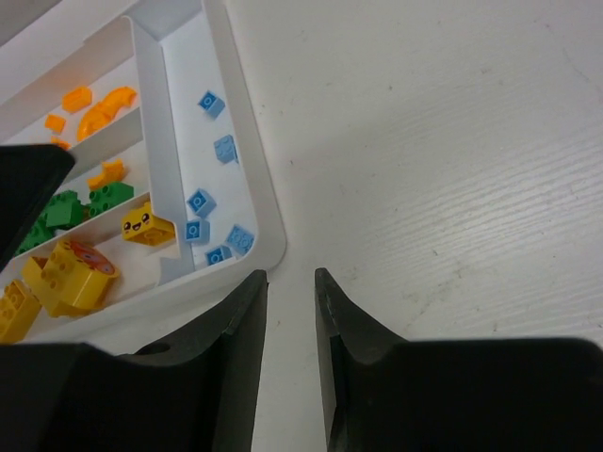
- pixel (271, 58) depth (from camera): 12in.
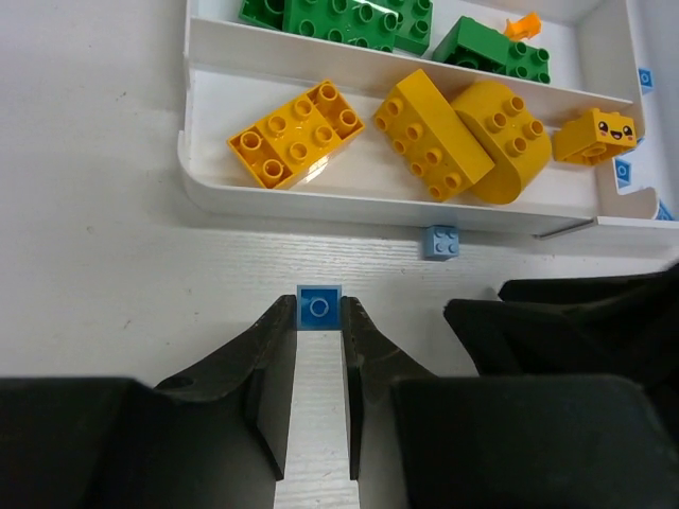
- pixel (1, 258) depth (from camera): 7in.
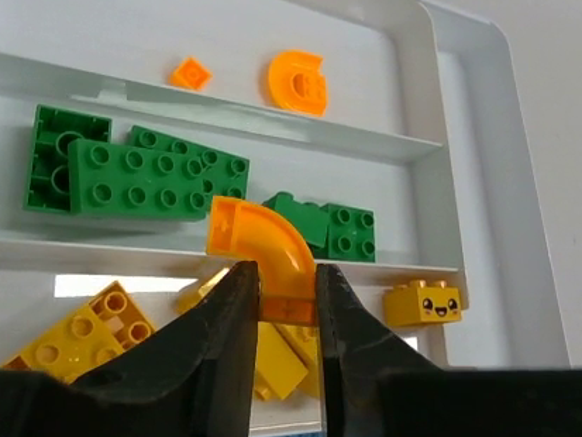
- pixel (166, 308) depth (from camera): 11in.
